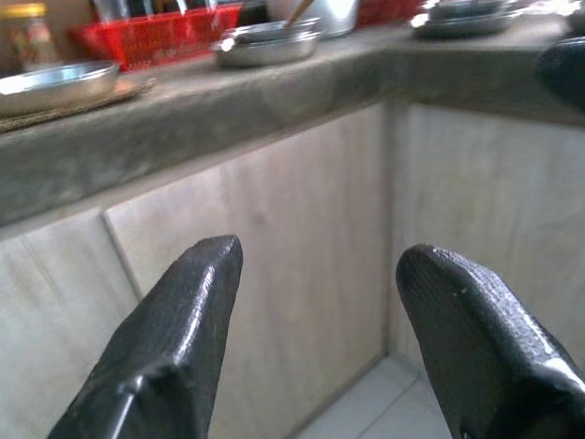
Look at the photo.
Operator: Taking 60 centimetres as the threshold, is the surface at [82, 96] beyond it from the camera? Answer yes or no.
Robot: no
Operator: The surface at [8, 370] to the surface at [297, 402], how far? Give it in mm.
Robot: 587 millimetres
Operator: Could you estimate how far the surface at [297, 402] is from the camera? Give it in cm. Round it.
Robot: 86 centimetres
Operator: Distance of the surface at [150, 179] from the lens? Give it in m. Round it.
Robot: 0.45 metres
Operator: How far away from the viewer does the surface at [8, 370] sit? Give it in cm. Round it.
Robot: 44 centimetres
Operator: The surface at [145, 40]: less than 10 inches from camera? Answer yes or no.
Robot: no
